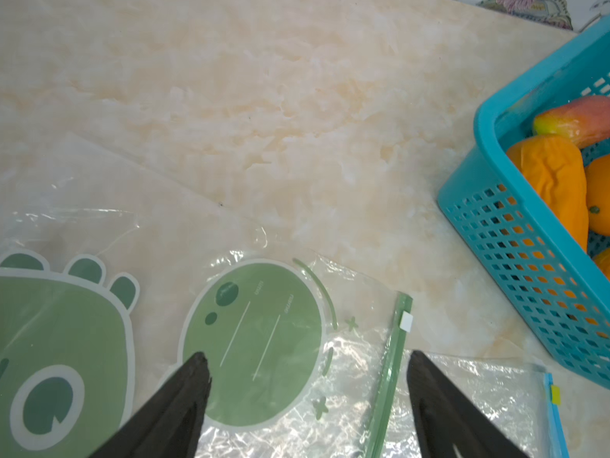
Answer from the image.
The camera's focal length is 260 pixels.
**If this photo were rotated a quarter turn clockwise, which part would the mango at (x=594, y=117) end up in, top or bottom?
A: bottom
B: top**
A

**Suppose the picture is rotated 180 degrees. Which side of the gripper would the mango then be on, right or left?
A: left
B: right**
A

